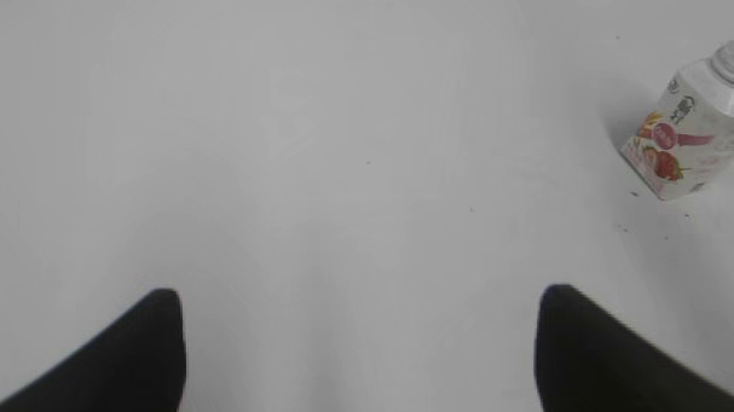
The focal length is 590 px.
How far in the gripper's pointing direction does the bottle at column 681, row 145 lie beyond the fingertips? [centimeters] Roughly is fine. 29
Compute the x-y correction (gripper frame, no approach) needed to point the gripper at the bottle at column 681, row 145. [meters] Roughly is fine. 0.22 to the right and 0.06 down
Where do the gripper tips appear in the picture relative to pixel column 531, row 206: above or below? below
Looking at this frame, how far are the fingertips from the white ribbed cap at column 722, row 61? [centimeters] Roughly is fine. 37
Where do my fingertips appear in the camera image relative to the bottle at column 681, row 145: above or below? below
